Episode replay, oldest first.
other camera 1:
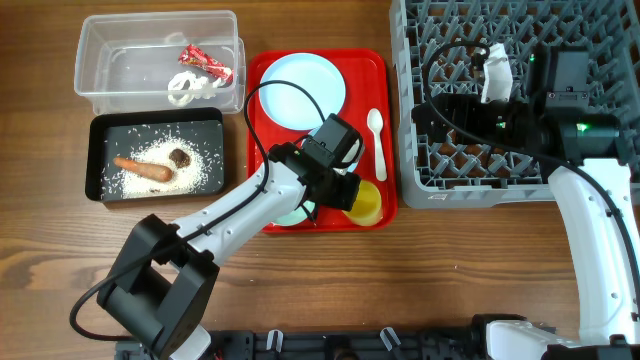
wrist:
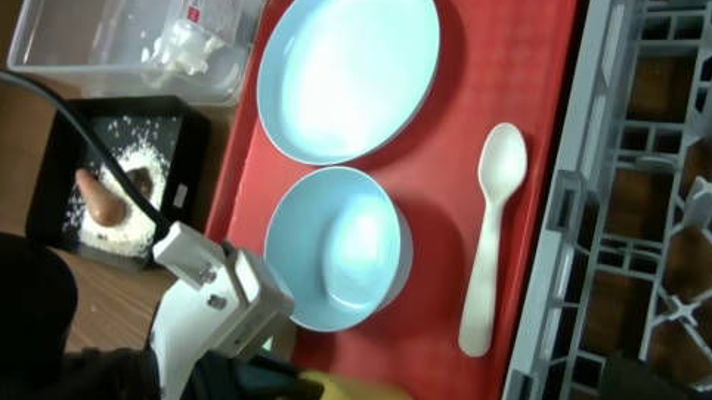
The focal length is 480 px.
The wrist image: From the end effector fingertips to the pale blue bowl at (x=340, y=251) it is 30 cm.
